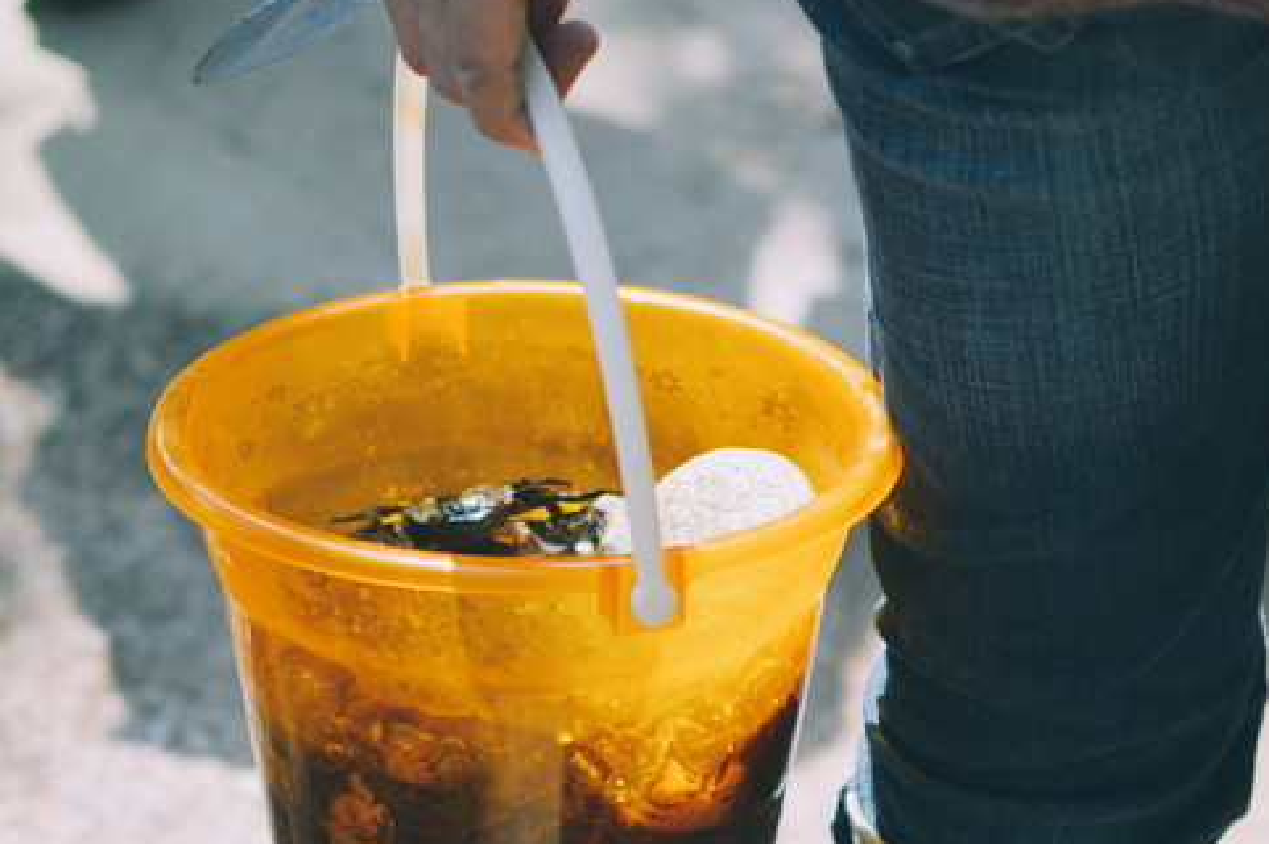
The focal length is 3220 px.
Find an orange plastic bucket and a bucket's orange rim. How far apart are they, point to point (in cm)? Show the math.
Orange plastic bucket: pixel (515, 665), depth ≈ 93.5 cm
Bucket's orange rim: pixel (505, 568), depth ≈ 88.1 cm
Difference in the image plane ≈ 2.6 cm
Depth difference = 93.5 − 88.1 = 5.4 cm
Total distance = √(difference in the image plane² + depth difference²) = √(2.6² + 5.4²) = 6.0 cm
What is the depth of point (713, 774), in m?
0.989
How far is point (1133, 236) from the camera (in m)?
0.809
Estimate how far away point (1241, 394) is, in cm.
85.1
